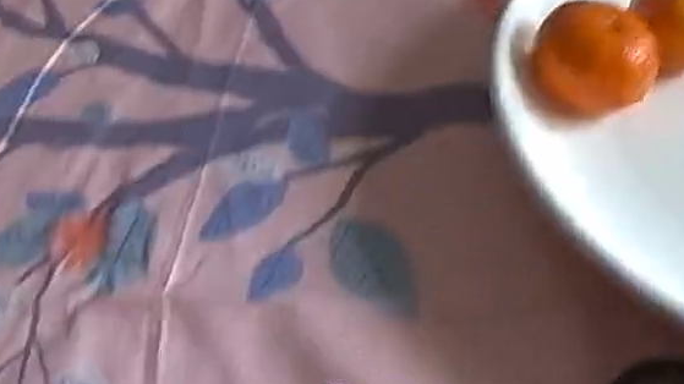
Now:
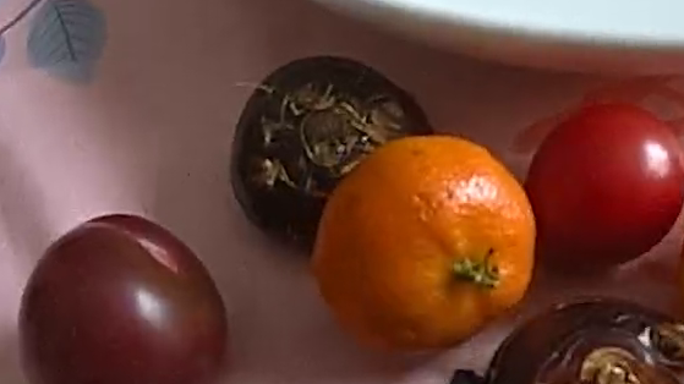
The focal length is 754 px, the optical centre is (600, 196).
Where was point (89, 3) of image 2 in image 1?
[391, 232]
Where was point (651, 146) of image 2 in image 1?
out of view
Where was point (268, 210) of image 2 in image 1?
out of view
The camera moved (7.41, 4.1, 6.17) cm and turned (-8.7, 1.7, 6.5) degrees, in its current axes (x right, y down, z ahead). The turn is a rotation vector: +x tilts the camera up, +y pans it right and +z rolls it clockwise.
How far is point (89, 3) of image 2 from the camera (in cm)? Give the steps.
In image 1: (391, 232)
Lens distortion: too large to triangulate
Depth by eye ~ 17.8 cm
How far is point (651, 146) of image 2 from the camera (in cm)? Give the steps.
In image 1: out of view, so can't triangulate
Depth by eye ~ 13.9 cm
